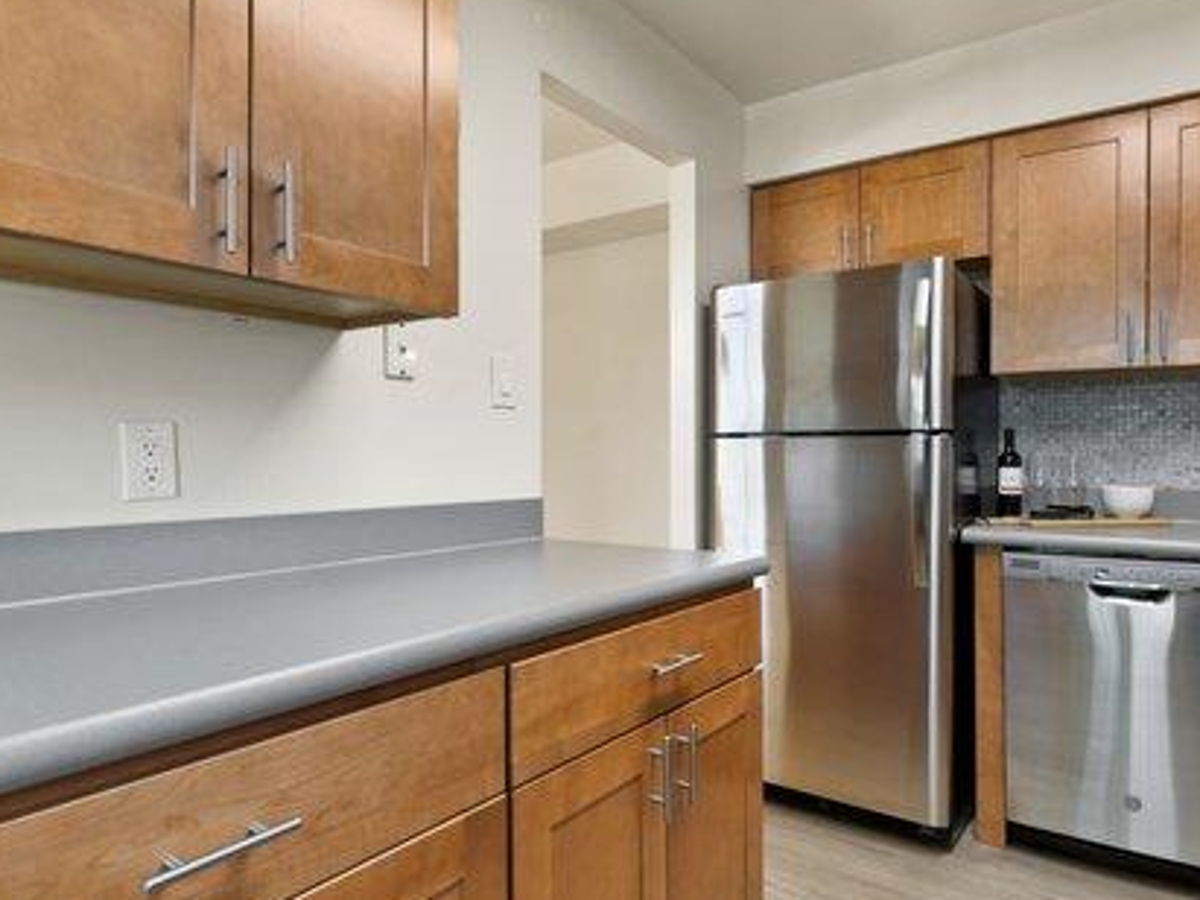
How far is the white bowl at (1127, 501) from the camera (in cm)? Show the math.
Edges: (1101, 500), (1155, 502)
Physical span ≈ 16.1 cm
Span in pixels = √((1155 - 1101)² + (502 - 500)²) = 54 px
Focal length ≈ 820 px
Depth = focal length · physical span / span in pixels = 820 · 16.1 / 54 = 244.5 cm
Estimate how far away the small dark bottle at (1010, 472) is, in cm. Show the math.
Edges: (1010, 428), (1010, 517)
Physical span ≈ 28.2 cm
Span in pixels = 517 - 428 = 89 px
Depth = focal length · physical span / span in pixels = 820 · 28.2 / 89 = 259.8 cm
